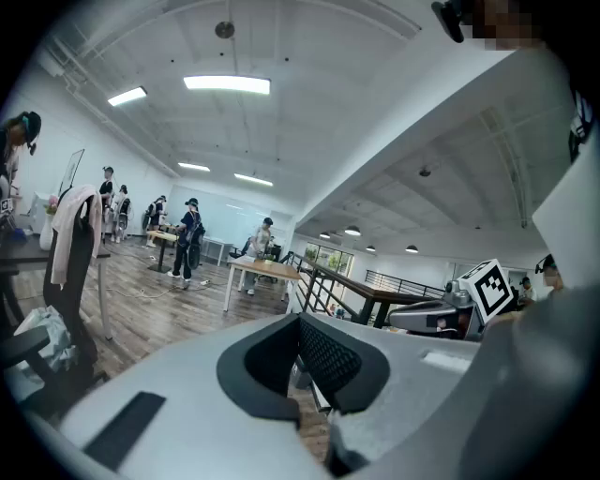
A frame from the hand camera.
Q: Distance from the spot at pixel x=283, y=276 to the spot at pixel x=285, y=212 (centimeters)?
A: 391.2 cm
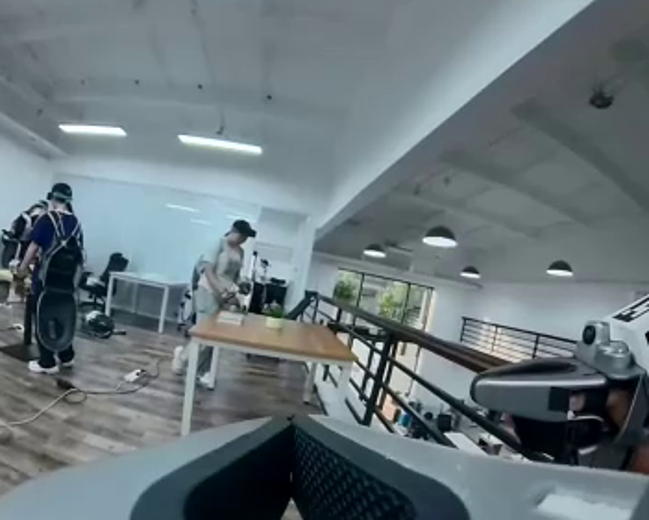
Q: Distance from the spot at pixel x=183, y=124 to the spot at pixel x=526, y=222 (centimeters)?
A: 761.6 cm
